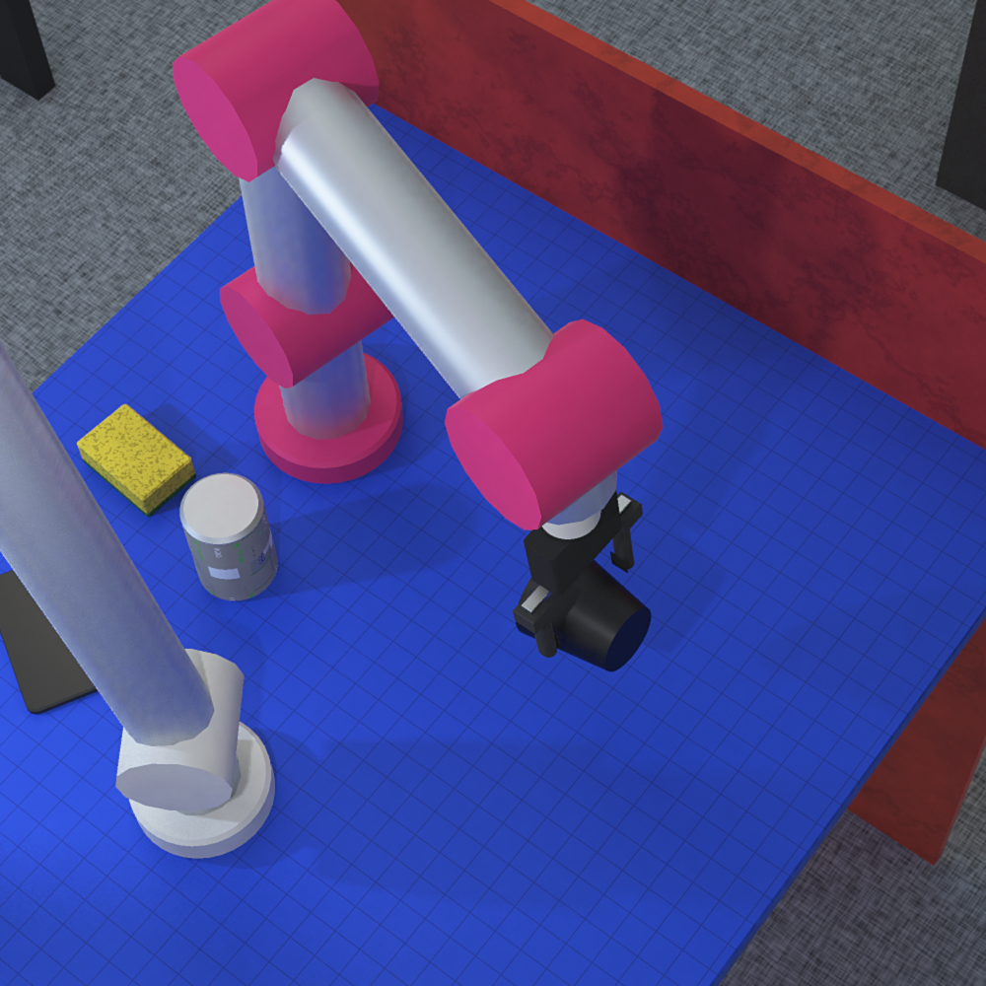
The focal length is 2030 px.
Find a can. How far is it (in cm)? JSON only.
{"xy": [229, 536], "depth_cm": 176.7}
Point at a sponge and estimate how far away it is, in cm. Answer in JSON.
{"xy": [136, 459], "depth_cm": 190.5}
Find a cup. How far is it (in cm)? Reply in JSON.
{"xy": [597, 619], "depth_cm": 164.7}
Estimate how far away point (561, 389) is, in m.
1.417
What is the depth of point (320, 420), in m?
1.881
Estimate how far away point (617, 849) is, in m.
1.717
